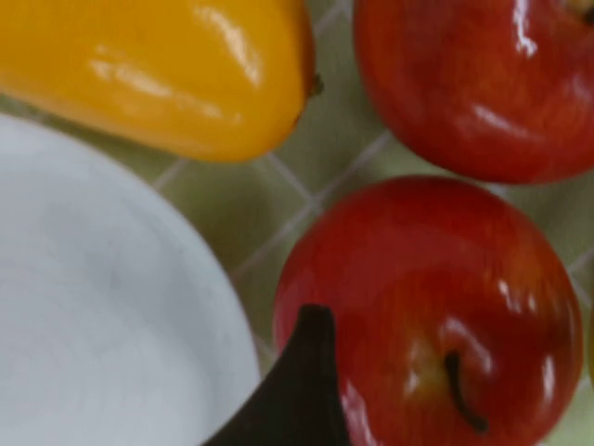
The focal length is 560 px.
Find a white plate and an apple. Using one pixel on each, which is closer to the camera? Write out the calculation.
White plate: at (126, 347), depth ≈ 19.7 cm
Apple: at (448, 295), depth ≈ 12.5 cm
Comparison: 12.5 < 19.7
Closer: apple
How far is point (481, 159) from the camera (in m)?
0.130
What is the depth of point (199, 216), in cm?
19.1
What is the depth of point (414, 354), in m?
0.124
